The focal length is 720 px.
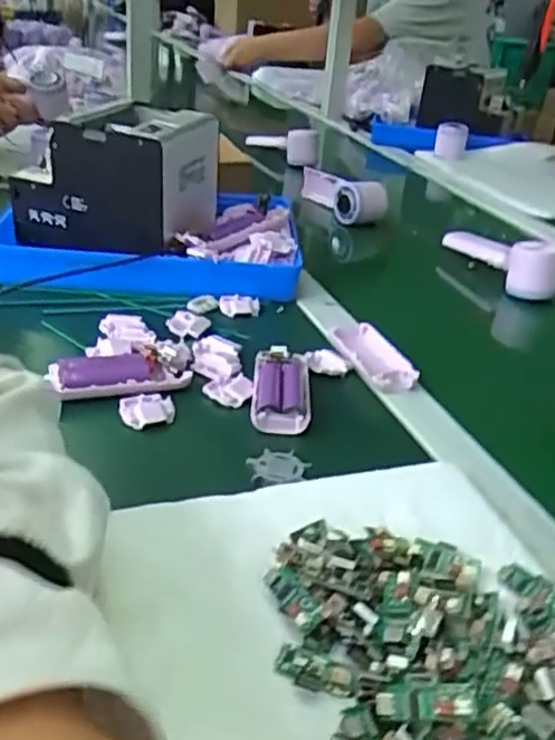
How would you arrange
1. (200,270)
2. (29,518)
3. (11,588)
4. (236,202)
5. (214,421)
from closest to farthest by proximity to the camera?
(11,588), (29,518), (214,421), (200,270), (236,202)

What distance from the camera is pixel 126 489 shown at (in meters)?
0.45

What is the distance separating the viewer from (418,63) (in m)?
1.55

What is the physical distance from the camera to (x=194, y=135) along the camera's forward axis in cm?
73.1

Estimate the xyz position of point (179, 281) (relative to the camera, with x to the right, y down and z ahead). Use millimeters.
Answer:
(-97, -87, 717)

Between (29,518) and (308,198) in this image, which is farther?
(308,198)

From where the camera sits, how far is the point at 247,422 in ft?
1.78

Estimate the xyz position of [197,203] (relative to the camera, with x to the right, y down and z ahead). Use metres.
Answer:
(-0.085, -0.176, 0.771)

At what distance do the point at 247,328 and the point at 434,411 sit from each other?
0.20 m

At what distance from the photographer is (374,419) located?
574mm

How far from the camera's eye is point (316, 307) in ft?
2.41

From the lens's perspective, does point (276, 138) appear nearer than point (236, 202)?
No

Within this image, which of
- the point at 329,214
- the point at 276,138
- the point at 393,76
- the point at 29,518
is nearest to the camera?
the point at 29,518

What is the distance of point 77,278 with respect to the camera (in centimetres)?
70.5

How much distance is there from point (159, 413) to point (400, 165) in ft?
3.36

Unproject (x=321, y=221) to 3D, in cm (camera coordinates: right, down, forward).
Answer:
(6.5, -22.1, 108.5)

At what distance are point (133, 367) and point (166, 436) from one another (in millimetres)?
73

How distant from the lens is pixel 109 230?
731mm

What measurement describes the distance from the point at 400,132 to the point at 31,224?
948mm

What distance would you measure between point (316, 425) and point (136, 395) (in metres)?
0.14

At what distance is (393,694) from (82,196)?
57.3cm

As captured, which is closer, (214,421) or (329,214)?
(214,421)

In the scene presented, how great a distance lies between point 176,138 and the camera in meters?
0.70
